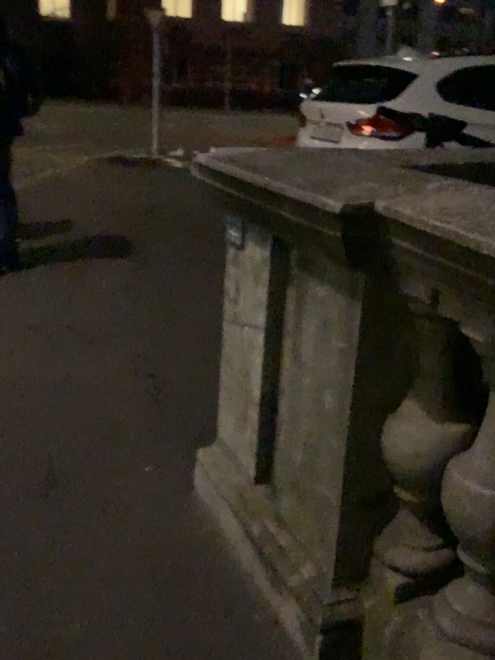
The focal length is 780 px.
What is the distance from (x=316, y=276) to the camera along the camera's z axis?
1.64m

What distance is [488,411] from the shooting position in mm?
1418

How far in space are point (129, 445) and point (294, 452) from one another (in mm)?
1008

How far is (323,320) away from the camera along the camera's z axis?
1.64 meters

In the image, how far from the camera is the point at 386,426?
161cm

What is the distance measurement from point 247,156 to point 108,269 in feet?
10.6

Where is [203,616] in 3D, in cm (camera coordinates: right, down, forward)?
(-11, 70, 191)

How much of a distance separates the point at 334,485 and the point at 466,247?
0.66m

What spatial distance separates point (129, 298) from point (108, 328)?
52 cm

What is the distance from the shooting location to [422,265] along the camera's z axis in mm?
1379

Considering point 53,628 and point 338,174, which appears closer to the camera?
point 338,174

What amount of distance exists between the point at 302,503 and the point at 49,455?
1.10 meters

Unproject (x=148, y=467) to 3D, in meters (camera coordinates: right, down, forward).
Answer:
(-0.33, 0.45, 2.58)

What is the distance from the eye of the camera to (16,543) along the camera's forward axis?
2.14 metres

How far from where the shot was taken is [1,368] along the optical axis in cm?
333

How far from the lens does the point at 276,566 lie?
1901mm

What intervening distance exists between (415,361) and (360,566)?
475 mm

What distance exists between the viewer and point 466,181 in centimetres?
150

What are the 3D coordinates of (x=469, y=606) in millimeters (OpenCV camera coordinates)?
(419, 520, 1501)
